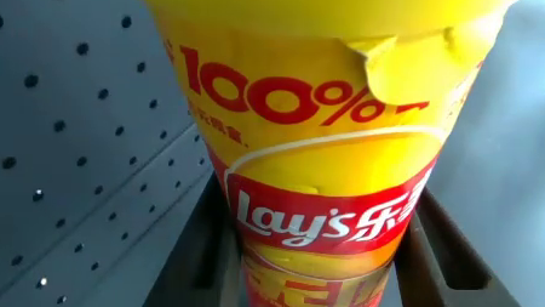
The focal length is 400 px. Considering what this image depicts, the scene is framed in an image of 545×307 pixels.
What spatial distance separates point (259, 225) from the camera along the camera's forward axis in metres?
0.083

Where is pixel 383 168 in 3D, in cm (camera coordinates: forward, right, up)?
(6.6, 1.9, -0.3)

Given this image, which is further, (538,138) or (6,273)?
(538,138)

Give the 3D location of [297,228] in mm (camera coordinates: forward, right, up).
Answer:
(79, 5, -15)

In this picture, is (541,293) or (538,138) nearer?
(541,293)

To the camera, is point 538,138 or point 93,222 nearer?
point 93,222

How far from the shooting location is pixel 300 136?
61 millimetres

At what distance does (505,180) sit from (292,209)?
274 millimetres

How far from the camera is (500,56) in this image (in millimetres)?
392

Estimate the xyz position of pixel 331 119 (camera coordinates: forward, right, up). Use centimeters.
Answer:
(5.8, 0.9, 0.5)

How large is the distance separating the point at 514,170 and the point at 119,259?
0.295 metres

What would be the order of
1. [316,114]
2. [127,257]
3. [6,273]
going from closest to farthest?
1. [316,114]
2. [6,273]
3. [127,257]

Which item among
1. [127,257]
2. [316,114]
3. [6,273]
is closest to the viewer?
[316,114]

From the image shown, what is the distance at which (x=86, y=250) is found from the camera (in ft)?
0.792

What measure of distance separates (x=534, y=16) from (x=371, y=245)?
0.484 meters

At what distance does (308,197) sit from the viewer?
0.071 m

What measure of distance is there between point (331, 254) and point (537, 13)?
0.497m

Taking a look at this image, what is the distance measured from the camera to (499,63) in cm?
38.5

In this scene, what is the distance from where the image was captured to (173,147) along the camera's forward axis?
26.8cm

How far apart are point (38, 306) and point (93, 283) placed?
0.034 meters

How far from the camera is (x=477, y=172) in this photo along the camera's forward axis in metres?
0.293

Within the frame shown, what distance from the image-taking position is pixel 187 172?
0.290 meters
